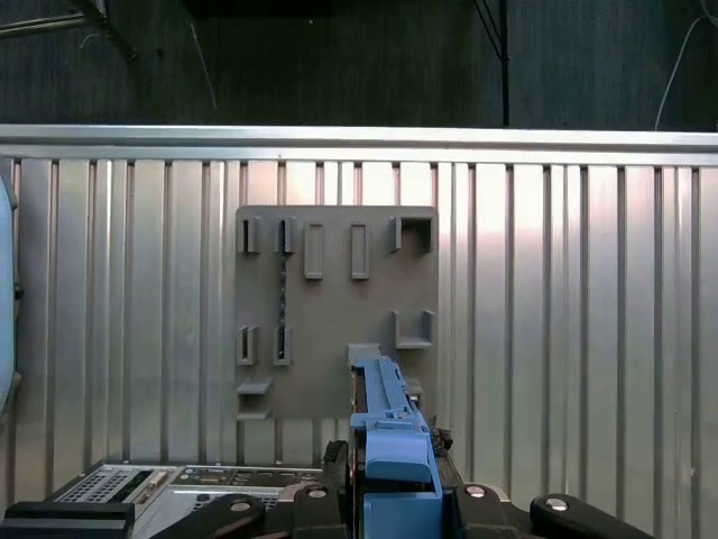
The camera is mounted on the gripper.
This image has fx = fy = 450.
what depth is the grey holder plate @ <337, 314> at
In cm, please.
Answer: 45.1 cm
what depth is point <668, 511> at
In cm, please.
Answer: 45.9 cm
what depth is point <401, 198> at
In cm, please.
Answer: 46.2 cm
what depth is point <158, 312> at
In cm, please.
Answer: 45.7 cm
what depth is point <606, 19> at
In cm, please.
Answer: 130.2 cm
what depth is point <281, 477> at
In cm, please.
Answer: 42.5 cm
How far is point <224, 116> from me, looking through this camera, in cm?
Answer: 128.5 cm
Give me the direct distance from point <158, 312> to the grey holder plate @ <337, 314>. In cm, please.
Answer: 18.5 cm
